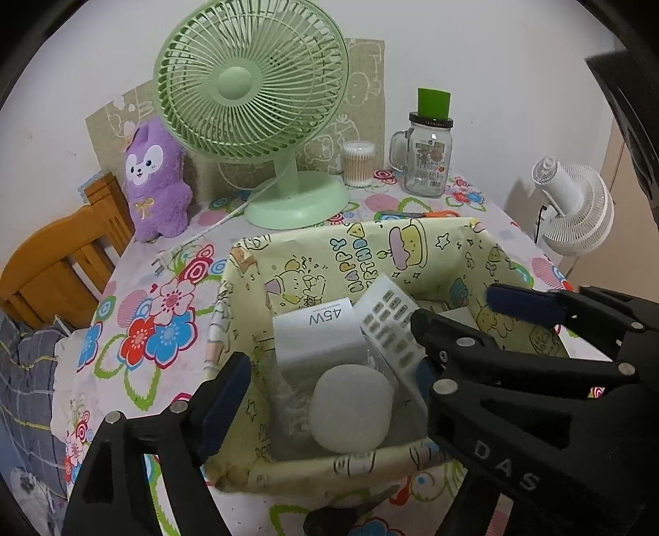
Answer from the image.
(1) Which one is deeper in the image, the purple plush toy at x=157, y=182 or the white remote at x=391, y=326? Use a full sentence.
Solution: Of the white remote at x=391, y=326 and the purple plush toy at x=157, y=182, the more distant from the viewpoint is the purple plush toy.
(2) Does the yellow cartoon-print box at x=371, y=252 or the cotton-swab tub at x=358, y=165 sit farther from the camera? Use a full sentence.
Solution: Looking at the yellow cartoon-print box at x=371, y=252 and the cotton-swab tub at x=358, y=165, the one further back is the cotton-swab tub.
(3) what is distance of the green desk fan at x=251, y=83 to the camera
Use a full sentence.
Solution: From the lens, the green desk fan at x=251, y=83 is about 17.0 centimetres away.
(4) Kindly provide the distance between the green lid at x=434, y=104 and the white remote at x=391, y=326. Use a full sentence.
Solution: The distance of the green lid at x=434, y=104 from the white remote at x=391, y=326 is about 33.9 centimetres.
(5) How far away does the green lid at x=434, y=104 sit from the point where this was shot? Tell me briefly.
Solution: The green lid at x=434, y=104 sits 28.5 centimetres from the camera.
